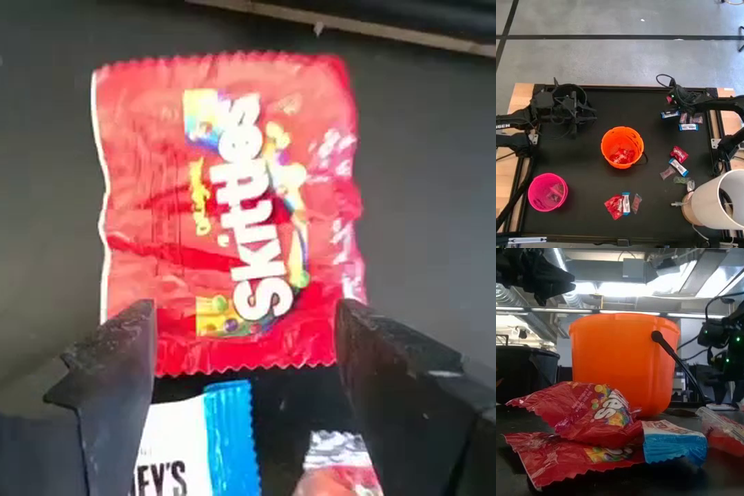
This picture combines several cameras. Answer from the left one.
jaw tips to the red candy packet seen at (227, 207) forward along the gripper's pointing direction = 1.9 centimeters.
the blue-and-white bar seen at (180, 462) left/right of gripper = Left.
